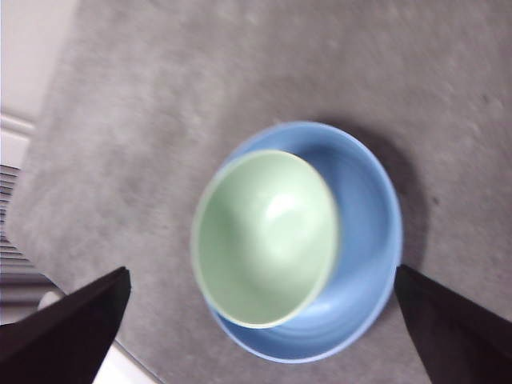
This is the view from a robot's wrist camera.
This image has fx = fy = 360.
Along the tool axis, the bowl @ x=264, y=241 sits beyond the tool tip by 19.7 centimeters.
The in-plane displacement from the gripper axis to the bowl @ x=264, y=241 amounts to 0.1 centimeters right and 9.6 centimeters down.
